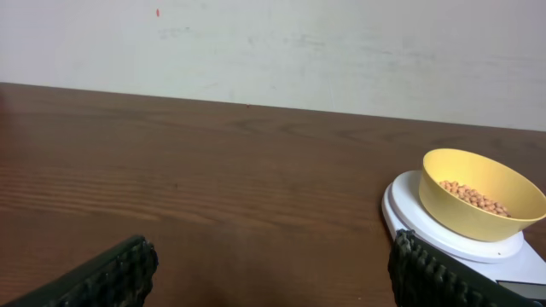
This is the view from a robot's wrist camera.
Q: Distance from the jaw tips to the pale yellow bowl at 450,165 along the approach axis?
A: about 23.4cm
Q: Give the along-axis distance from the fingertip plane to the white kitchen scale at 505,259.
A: about 13.2cm
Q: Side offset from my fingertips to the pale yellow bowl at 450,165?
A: 21.9cm right
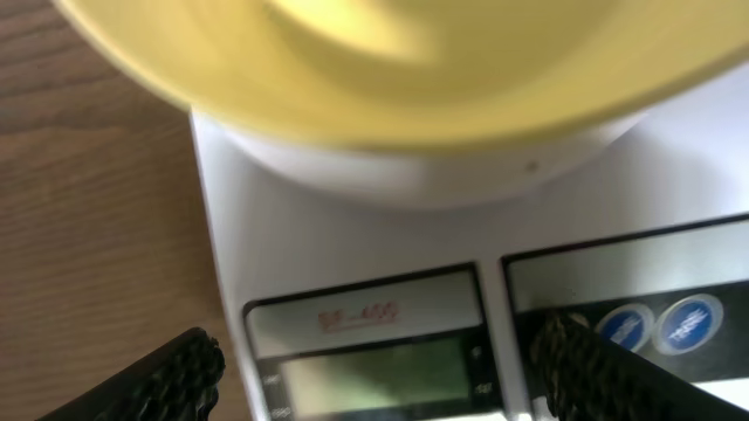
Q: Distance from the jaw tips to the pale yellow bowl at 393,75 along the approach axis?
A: about 1.7cm
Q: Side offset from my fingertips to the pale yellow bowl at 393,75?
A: 0.4cm right
